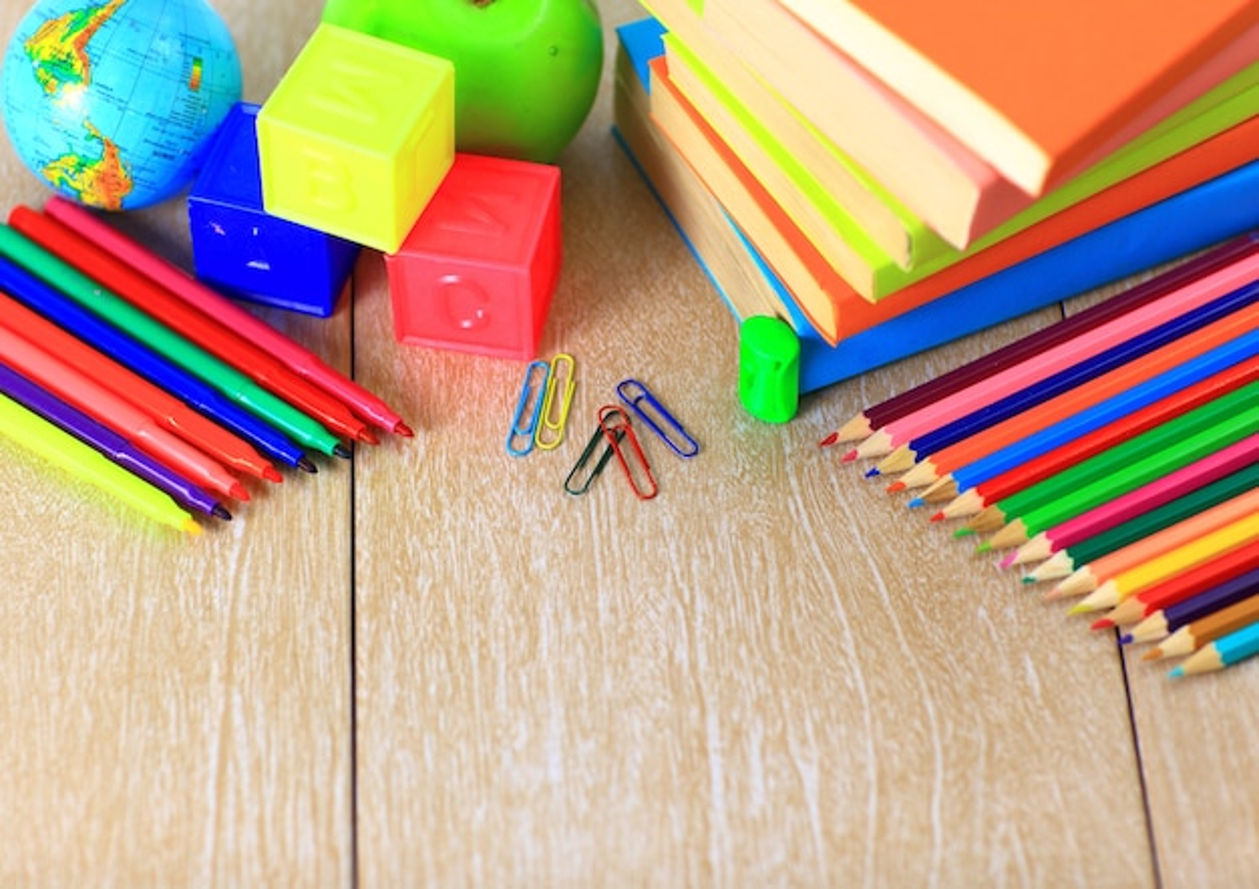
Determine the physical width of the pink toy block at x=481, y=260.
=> about 4.4 cm
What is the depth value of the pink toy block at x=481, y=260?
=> about 68.1 cm
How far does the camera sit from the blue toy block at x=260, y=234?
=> about 69.8 cm
